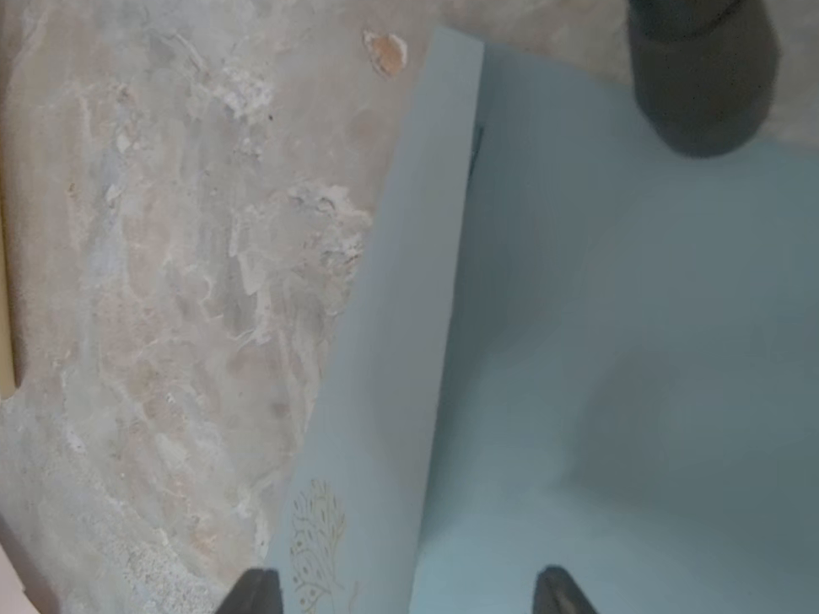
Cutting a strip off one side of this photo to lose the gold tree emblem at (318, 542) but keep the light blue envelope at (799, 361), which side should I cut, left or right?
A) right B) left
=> B
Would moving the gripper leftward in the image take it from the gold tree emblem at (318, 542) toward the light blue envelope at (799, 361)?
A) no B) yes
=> A
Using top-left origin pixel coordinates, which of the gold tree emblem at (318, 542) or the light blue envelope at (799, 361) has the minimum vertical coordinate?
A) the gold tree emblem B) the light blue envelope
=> B
